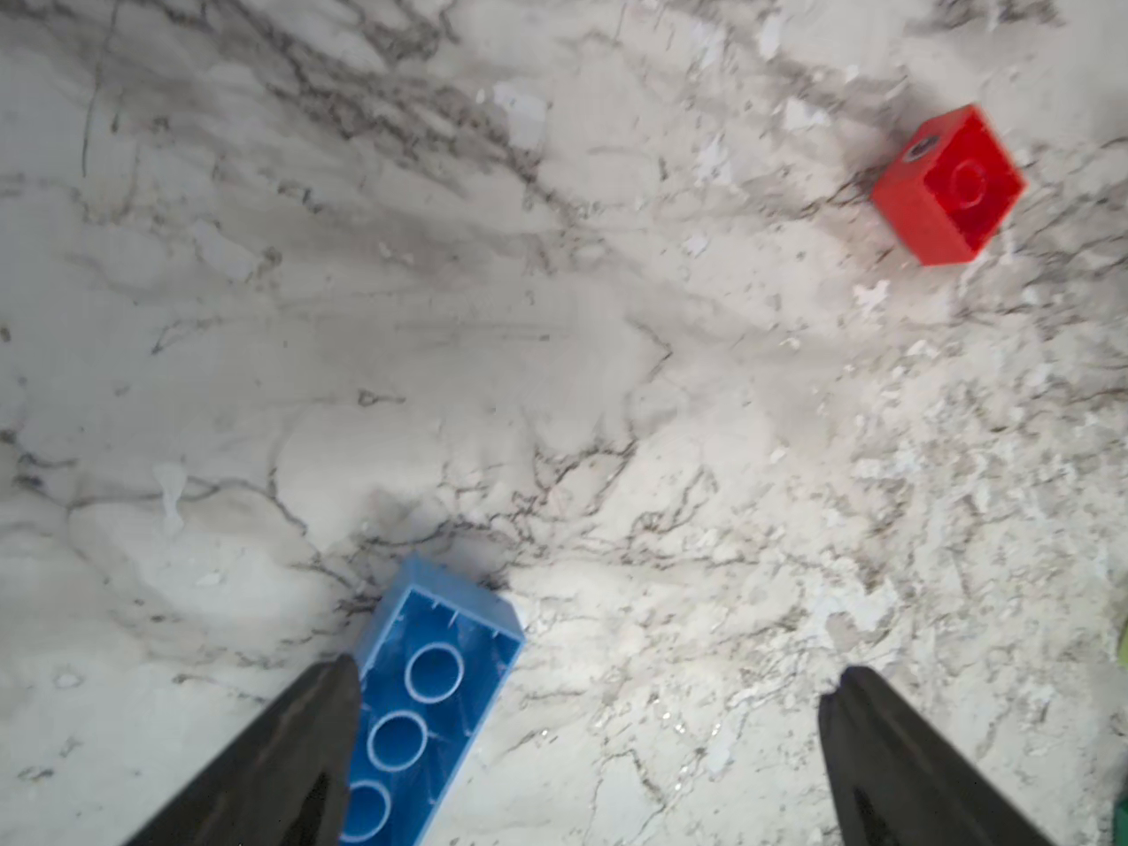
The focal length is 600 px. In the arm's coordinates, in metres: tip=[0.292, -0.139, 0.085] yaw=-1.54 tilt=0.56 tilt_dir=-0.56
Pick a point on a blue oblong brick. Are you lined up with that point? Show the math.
Blue oblong brick: pixel (427, 711)
Going straight down, the gripper lands at: (497, 545)
Error right in the picture ~ -0.021 m
Error up in the picture ~ -0.032 m
Picture right, in the arm's axes = (cos(yaw), sin(yaw)) = (cos(-1.54), sin(-1.54)) = (0.031, -1.000)
Picture up, in the arm's axes = (-sin(yaw), cos(yaw)) = (1.000, 0.031)
Move = error right * picture right + error up * picture up = -0.021 * (0.031, -1.000) + (-0.032) * (1.000, 0.031) = (-0.033, 0.020) m
Goal = tip + move = (0.292, -0.139) + (-0.033, 0.020) = (0.259, -0.119) m
Length of the move = sqrt((-0.033)**2 + 0.020**2) = 0.039 m
Lined up (within 0.02 m)? 0.039 >= 0.02, so no
